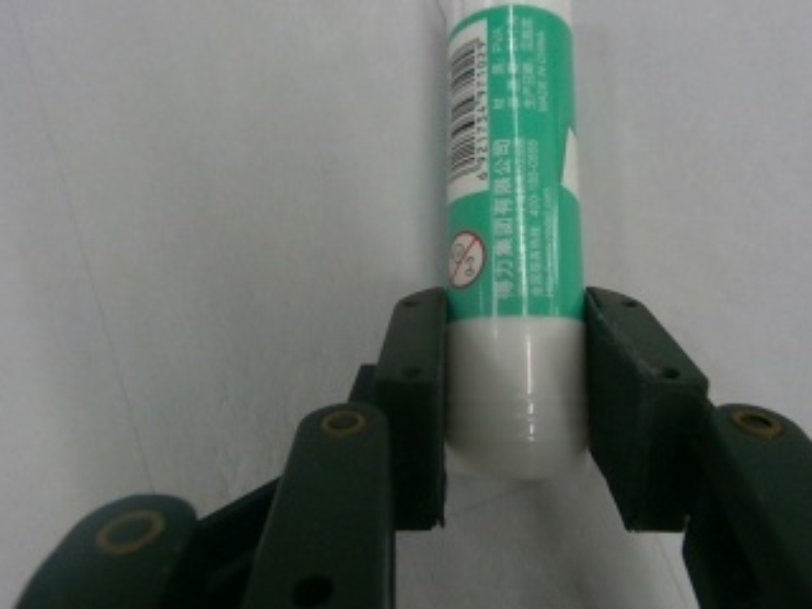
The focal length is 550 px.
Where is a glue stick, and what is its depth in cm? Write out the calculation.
Location: (516, 336)
Endpoints: (450, 239), (579, 239)
Size in pixels = 579 - 450 = 129 px
Actual size ~ 1.9 cm
Distance from the camera = focal length * actual size / size in pixels = 550 * 1.9 / 129 = 8.1 cm
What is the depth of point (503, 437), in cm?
7.5
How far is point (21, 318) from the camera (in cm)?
11.6
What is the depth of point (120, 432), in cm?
11.4
